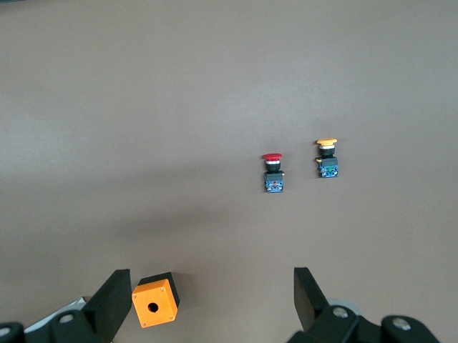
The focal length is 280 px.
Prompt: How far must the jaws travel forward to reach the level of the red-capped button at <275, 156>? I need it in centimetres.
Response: 39.2 centimetres

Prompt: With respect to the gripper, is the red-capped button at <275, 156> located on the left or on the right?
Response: right

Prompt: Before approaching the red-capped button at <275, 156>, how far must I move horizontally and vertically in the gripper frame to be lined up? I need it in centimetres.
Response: 10.4 centimetres right, then 4.6 centimetres up

